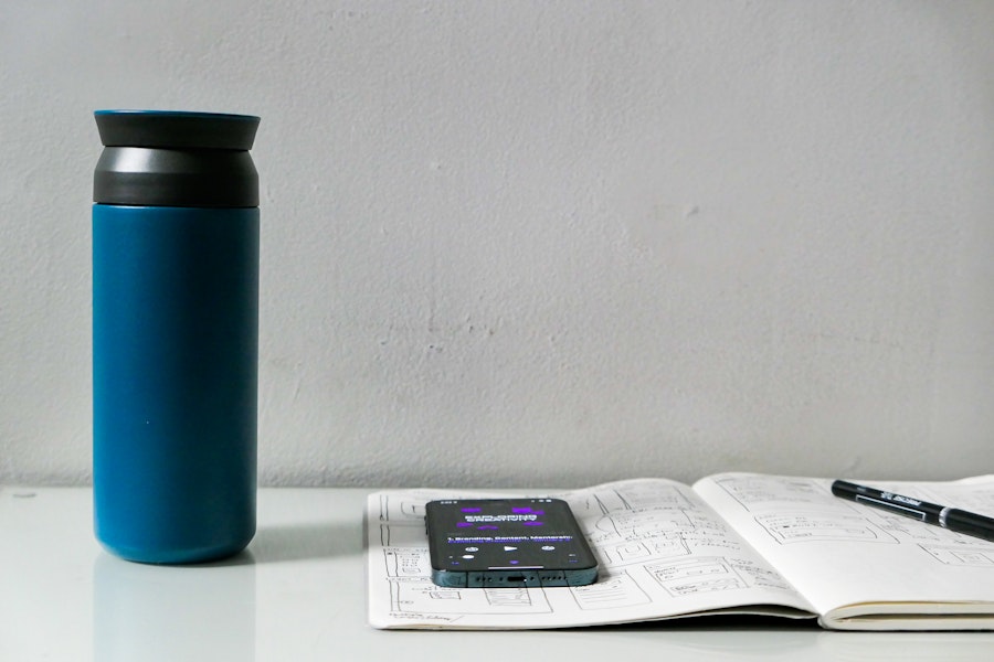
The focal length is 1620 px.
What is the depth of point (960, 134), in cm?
88.8
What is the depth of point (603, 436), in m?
0.89
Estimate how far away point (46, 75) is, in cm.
82.7
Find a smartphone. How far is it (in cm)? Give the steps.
Position in the image: (507, 543)
Opposite edges: (427, 534), (591, 552)
Apparent span = √((591 − 427)² + (552 − 534)²) = 165 px
Actual span ≈ 7.5 cm
Depth = focal length × actual span / apparent span = 1620 × 7.5 / 165 = 73.6 cm
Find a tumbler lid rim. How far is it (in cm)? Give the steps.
Position in the image: (176, 129)
Opposite edges: (98, 127), (253, 131)
Apparent span = √((253 − 98)² + (131 − 127)²) = 155 px
Actual span ≈ 6.6 cm
Depth = focal length × actual span / apparent span = 1620 × 6.6 / 155 = 69.0 cm
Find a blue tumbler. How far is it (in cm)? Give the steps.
Position in the image: (176, 335)
Opposite edges: (172, 561), (176, 114)
Apparent span = √((176 − 172)² + (561 − 114)²) = 447 px
Actual span ≈ 19.5 cm
Depth = focal length × actual span / apparent span = 1620 × 19.5 / 447 = 70.7 cm
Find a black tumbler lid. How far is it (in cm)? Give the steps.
Position in the image: (175, 159)
Opposite edges: (102, 157), (254, 166)
Apparent span = √((254 − 102)² + (166 − 157)²) = 152 px
Actual span ≈ 6.5 cm
Depth = focal length × actual span / apparent span = 1620 × 6.5 / 152 = 69.3 cm
